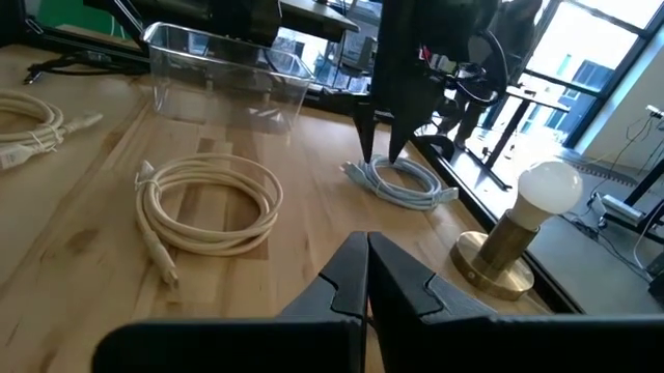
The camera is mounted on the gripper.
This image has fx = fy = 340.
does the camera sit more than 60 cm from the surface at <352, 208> nope
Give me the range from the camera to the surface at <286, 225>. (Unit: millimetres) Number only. 371
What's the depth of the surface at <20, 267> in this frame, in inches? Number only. 9.5
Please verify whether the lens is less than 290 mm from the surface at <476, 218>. nope
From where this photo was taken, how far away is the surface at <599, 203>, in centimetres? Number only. 307.8
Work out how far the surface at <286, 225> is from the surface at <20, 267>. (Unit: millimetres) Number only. 218
